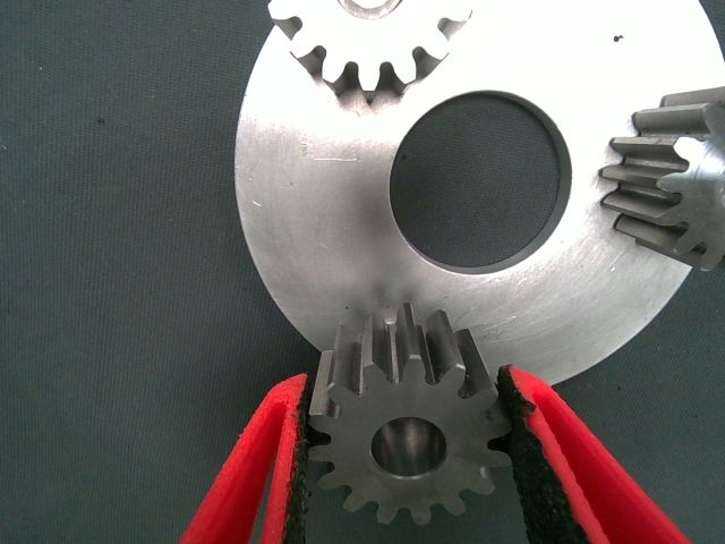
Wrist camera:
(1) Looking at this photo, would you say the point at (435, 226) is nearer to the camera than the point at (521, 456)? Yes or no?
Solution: no
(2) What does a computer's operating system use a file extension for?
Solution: To tell the file's type.
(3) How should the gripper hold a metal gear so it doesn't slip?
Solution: Firmly, from opposite sides.
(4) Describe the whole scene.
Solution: A shiny metal disc with a large round hole in the middle lies on a dark surface, with one gear near its top and another near its right side. In the foreground, two red fingers with black pads grip a third toothed gear over the disc's lower edge.
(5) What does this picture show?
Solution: A gripper with red and black fingers holds a metal gear beside a silver disc that has two more gears on it.
